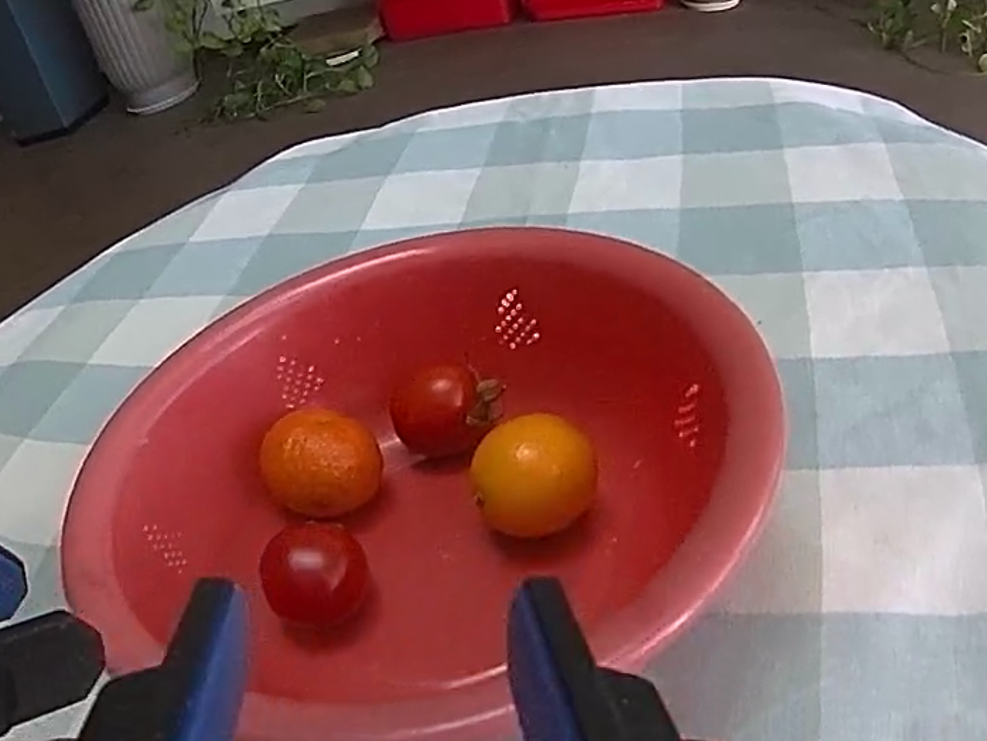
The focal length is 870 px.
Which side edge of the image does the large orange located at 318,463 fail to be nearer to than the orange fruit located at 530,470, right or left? Right.
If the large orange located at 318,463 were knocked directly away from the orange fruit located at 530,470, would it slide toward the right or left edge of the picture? Left.
